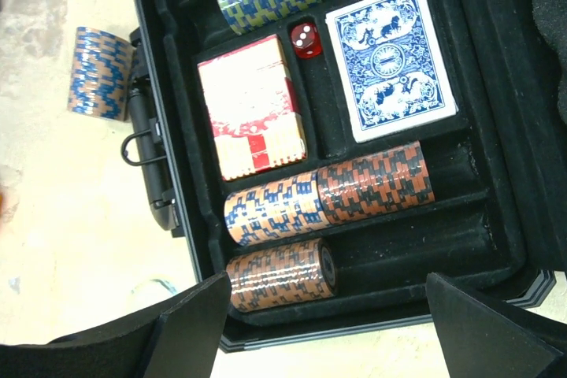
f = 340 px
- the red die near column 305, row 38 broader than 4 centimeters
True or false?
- False.
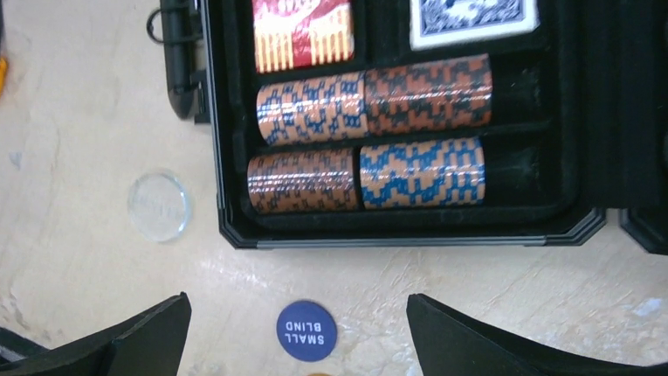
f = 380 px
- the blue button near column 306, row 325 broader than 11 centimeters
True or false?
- False.
